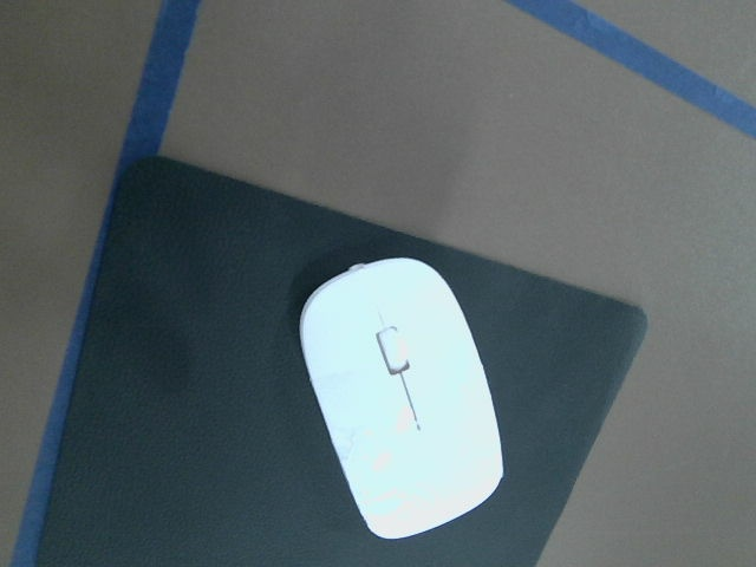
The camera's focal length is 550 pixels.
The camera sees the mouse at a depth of 19.6 centimeters.
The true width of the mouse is 6.2 centimeters.
